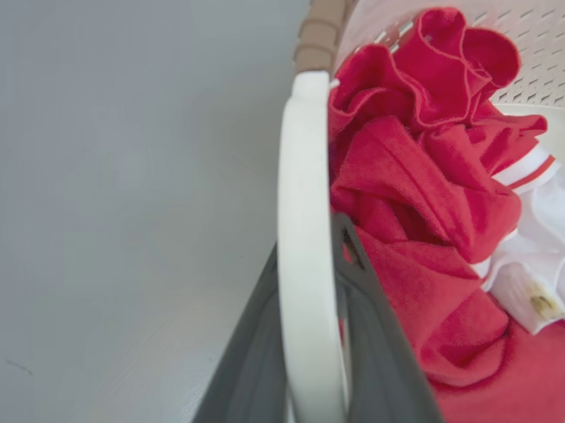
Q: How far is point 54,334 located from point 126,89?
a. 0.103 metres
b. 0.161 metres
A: b
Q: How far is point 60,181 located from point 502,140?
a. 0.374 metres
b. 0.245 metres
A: b
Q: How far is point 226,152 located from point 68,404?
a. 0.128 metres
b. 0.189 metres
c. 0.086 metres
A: b
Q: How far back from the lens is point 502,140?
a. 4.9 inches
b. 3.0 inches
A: a
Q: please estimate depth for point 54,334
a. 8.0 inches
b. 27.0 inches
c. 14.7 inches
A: a
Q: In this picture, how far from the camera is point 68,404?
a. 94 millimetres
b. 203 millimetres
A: b
